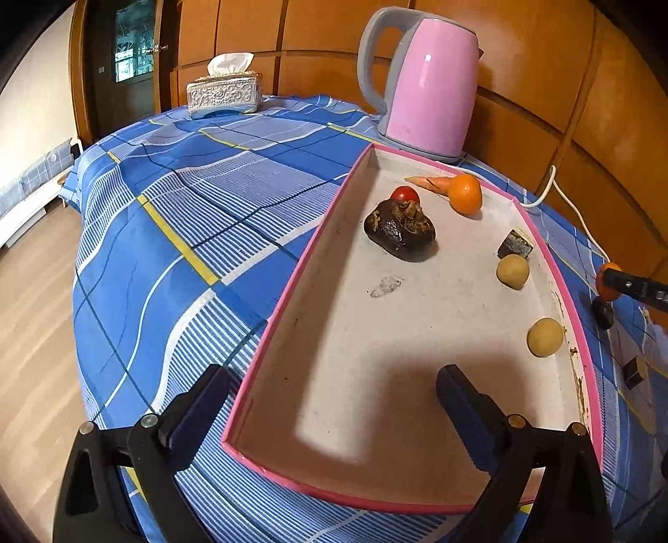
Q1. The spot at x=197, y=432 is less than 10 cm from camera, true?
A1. Yep

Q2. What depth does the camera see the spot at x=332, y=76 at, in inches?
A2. 19.5 in

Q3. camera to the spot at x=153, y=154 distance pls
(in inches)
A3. 10.6 in

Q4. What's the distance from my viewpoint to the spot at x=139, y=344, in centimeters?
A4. 14.0 cm

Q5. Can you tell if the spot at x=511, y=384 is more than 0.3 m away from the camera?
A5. Nope

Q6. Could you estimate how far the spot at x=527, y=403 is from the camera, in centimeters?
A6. 10.7 cm

